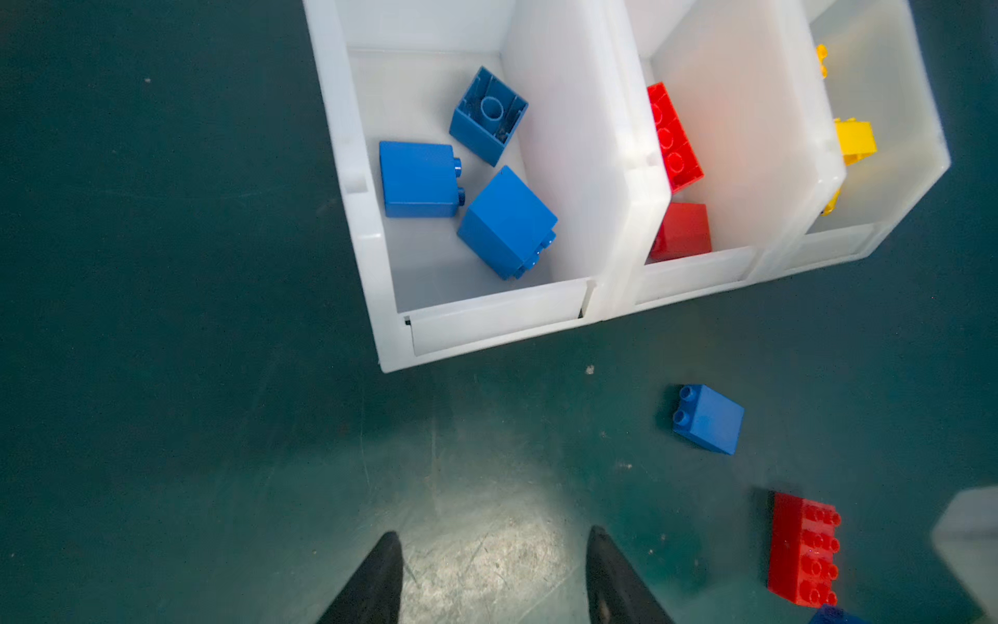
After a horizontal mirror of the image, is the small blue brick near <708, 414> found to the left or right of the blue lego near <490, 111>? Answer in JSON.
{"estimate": "left"}

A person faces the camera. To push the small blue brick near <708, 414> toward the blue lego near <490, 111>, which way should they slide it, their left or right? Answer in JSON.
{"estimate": "right"}

